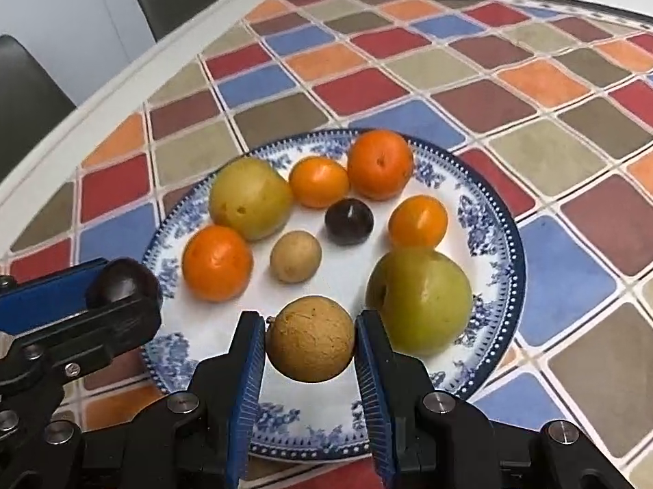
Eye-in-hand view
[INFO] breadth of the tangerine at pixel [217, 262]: 37mm
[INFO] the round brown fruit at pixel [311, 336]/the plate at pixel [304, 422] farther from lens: the plate
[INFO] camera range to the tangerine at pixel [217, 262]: 209mm
